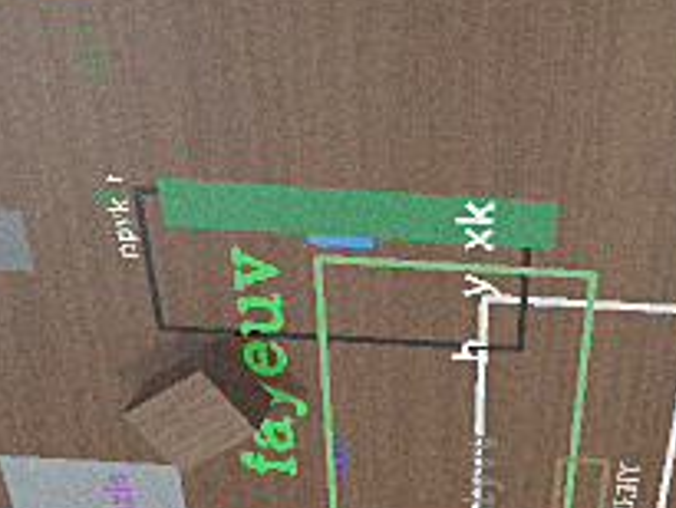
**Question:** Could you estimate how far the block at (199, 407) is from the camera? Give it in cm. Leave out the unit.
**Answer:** 35.9

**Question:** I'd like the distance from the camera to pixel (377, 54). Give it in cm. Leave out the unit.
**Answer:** 31.1

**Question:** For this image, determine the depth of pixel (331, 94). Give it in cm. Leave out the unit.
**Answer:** 32.0

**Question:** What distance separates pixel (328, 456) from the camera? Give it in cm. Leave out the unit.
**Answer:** 38.9

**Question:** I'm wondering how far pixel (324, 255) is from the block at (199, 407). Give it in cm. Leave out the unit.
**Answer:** 7.6

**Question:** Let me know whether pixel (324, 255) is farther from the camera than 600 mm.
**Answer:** No

